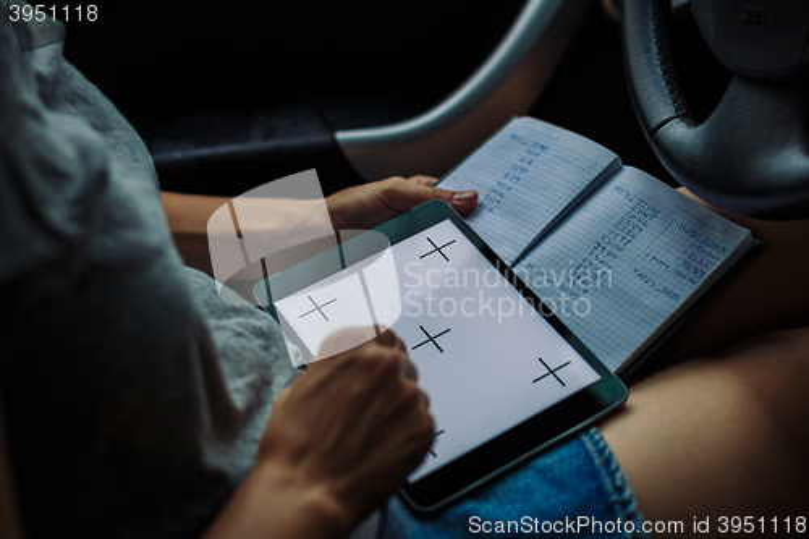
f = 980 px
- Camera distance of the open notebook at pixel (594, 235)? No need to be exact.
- 82 cm
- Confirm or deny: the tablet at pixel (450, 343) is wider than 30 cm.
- no
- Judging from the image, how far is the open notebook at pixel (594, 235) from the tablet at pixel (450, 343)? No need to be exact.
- 17 cm
